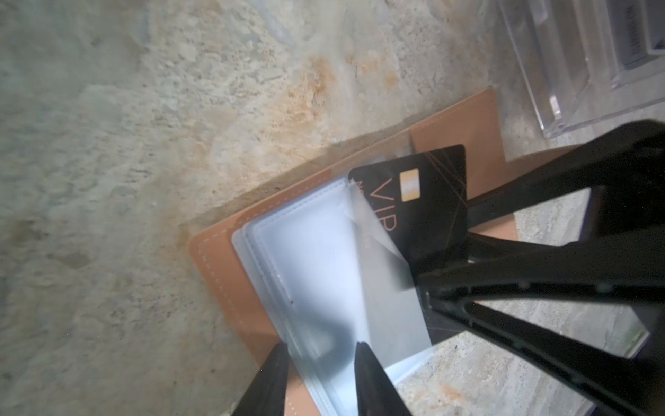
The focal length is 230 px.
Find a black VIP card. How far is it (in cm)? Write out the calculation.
Position in the image: (414, 188)
Endpoints: (404, 156), (430, 268)
Span in pixels = √((430 - 404)² + (268 - 156)²) = 115 px
True span ≈ 5.1 cm
Distance from the camera = focal length · true span / span in pixels = 230 · 5.1 / 115 = 10.2 cm
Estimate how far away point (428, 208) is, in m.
0.11
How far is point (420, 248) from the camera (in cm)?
10.9
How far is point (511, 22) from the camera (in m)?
0.13
